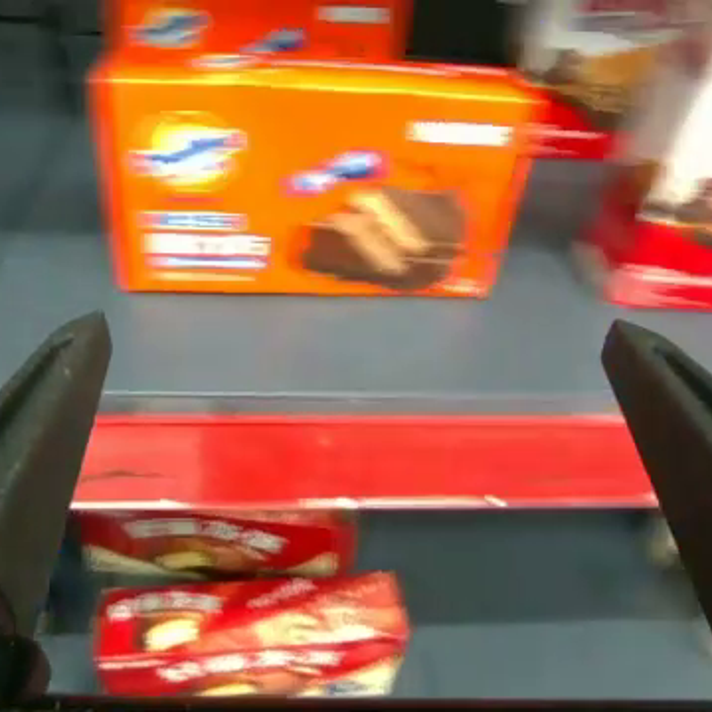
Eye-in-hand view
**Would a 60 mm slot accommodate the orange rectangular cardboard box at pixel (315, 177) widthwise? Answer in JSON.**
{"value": false}

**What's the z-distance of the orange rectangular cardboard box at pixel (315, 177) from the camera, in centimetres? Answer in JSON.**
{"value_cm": 29}

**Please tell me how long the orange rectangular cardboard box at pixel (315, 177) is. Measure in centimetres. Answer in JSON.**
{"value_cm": 19}

